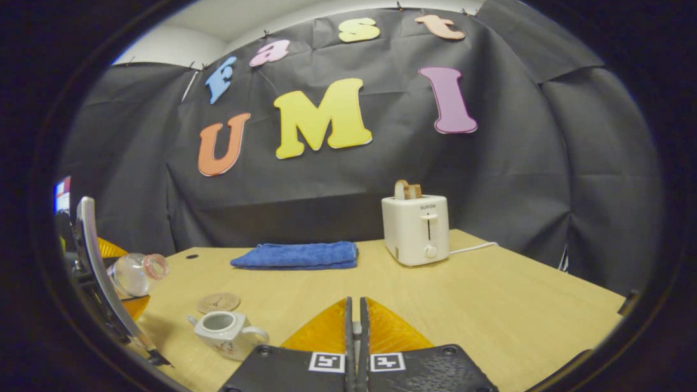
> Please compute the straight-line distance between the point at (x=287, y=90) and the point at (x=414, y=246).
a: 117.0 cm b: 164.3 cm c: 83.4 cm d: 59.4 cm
c
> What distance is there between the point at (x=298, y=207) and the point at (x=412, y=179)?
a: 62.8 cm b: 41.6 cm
b
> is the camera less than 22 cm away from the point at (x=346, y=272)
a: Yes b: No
b
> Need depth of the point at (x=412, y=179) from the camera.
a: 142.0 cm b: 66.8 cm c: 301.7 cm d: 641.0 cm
b
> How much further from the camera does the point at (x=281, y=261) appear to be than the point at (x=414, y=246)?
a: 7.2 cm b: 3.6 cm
a
